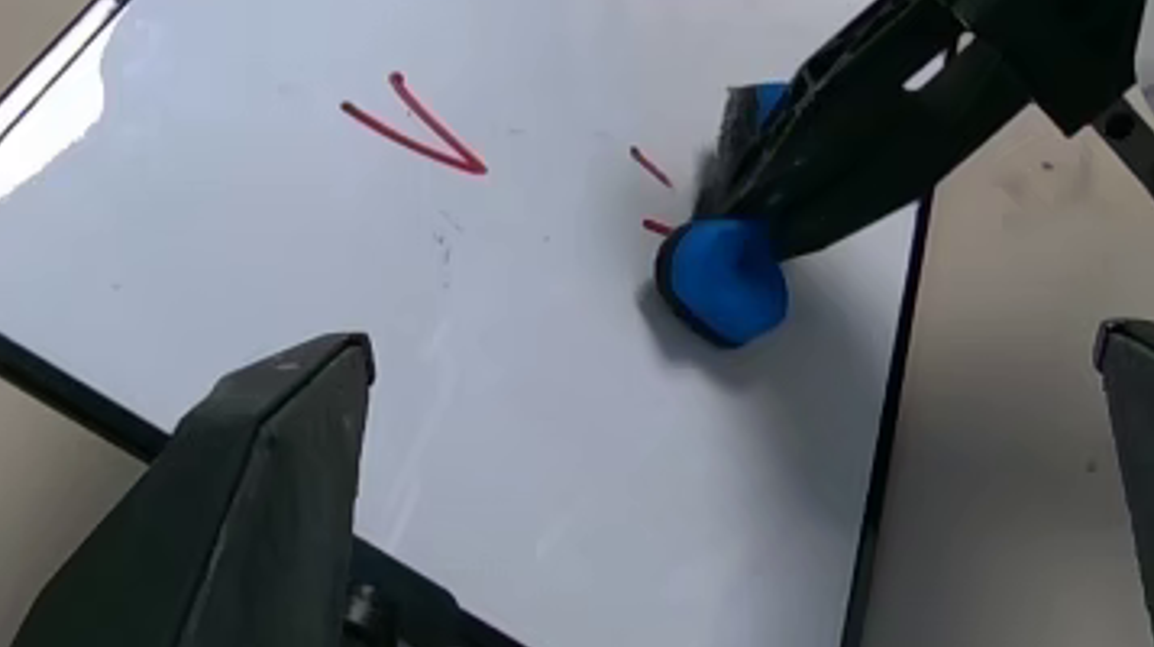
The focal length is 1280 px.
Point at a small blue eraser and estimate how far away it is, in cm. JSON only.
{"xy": [715, 266], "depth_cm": 29.5}
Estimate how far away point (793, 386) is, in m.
0.32
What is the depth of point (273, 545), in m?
0.10
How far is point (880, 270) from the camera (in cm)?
35.9
